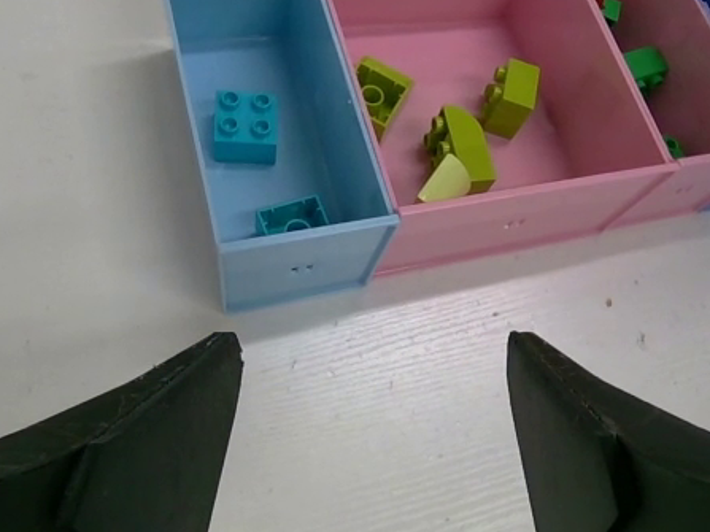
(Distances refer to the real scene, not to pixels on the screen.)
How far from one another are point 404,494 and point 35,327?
0.602 feet

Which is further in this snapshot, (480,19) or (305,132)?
(480,19)

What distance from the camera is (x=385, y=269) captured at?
0.321 m

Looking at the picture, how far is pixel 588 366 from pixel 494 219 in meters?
0.100

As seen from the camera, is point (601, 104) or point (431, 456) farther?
point (601, 104)

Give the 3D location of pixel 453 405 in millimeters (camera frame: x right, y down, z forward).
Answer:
(49, 69, 304)

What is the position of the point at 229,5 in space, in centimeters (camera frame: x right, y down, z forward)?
(-6.8, -14.1, 34.2)

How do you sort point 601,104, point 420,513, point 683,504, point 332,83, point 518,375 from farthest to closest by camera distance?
1. point 601,104
2. point 332,83
3. point 420,513
4. point 518,375
5. point 683,504

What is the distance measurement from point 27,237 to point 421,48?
9.75 inches

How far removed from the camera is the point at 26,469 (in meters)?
0.071

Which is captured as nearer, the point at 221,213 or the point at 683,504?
the point at 683,504

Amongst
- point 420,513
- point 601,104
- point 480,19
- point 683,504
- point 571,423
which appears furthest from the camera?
point 480,19

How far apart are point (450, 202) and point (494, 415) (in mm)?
114

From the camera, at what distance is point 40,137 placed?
325mm

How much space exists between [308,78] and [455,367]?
17.3 cm

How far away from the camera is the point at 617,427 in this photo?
0.274 feet

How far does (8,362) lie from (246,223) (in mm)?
124

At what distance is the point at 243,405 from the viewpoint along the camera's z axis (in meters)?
0.288

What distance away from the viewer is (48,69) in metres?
0.342

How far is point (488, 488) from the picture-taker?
11.45 inches

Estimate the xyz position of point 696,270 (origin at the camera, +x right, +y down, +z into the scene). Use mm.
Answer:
(207, 3, 363)

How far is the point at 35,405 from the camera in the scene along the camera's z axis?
0.897ft

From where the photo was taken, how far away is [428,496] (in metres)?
0.285
